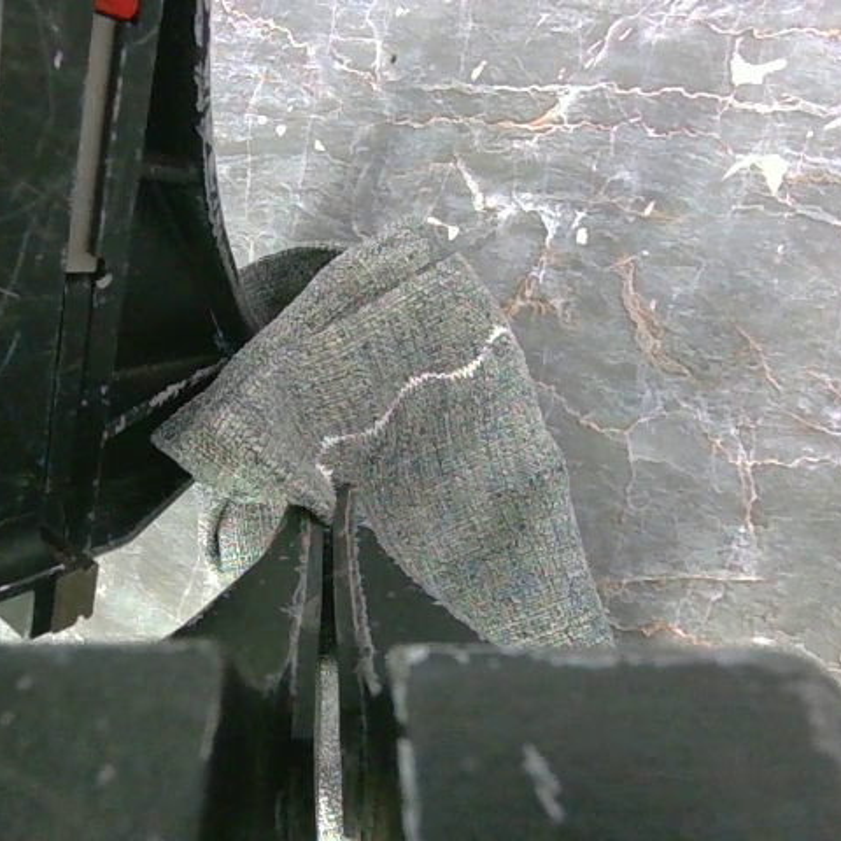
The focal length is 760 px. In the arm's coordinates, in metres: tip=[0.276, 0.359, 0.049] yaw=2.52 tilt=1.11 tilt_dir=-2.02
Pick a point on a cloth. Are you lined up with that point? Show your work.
Cloth: at (372, 398)
Spot straight below the gripper: (387, 521)
Offset right in the picture ≈ 0.009 m
Offset up in the picture ≈ 0.021 m
Picture right, in the arm's axes = (cos(yaw), sin(yaw)) = (cos(2.52), sin(2.52)) = (-0.813, 0.582)
Picture up, in the arm's axes = (-sin(yaw), cos(yaw)) = (-0.582, -0.813)
Move = offset right · picture right + offset up · picture up = 0.009 · (-0.813, 0.582) + 0.021 · (-0.582, -0.813) = (-0.020, -0.012) m
Goal = tip + move = (0.276, 0.359) + (-0.020, -0.012) = (0.256, 0.347) m
Distance to move = √((-0.020)² + (-0.012)²) = 0.023 m
Lined up (within 0.02 m)? 0.023 ≥ 0.02, so no
